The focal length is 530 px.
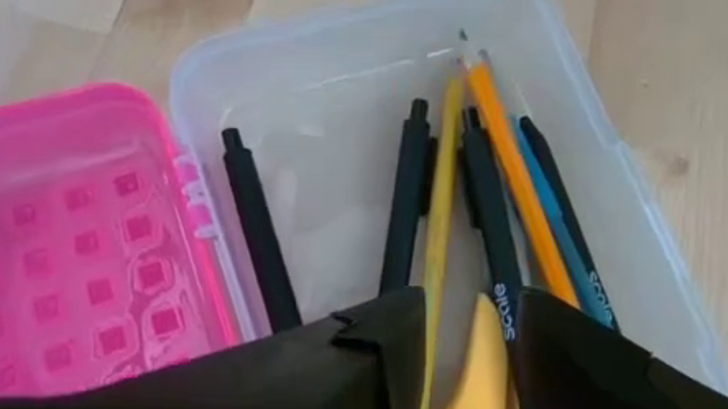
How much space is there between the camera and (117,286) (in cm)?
18.2

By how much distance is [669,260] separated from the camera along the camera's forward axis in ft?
0.527

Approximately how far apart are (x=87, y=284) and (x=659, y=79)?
0.234m

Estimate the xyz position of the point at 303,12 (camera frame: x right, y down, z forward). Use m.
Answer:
(-0.024, -0.076, 0.216)

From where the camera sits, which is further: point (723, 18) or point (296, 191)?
point (723, 18)

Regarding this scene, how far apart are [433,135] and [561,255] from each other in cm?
6.4

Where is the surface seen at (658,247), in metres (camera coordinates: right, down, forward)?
(0.095, 0.014, 0.164)

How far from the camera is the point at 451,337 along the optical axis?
7.10 inches

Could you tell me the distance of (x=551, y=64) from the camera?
7.29 inches

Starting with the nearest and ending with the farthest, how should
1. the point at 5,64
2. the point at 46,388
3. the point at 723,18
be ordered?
the point at 46,388 → the point at 5,64 → the point at 723,18

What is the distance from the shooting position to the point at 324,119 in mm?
199

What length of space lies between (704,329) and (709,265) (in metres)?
0.052

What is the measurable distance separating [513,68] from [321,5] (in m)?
0.081

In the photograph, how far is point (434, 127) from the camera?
0.656 feet

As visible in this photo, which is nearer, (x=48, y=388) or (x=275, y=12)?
(x=48, y=388)

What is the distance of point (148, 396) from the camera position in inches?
1.92

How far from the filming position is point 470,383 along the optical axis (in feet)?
0.555

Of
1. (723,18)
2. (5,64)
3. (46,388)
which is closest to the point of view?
(46,388)

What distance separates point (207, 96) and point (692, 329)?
17.1 centimetres

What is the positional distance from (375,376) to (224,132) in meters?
0.137

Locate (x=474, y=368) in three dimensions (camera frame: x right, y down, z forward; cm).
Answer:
(3.6, 5.4, 17.1)

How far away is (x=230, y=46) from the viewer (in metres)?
0.168

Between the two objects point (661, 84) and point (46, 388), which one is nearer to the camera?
point (46, 388)
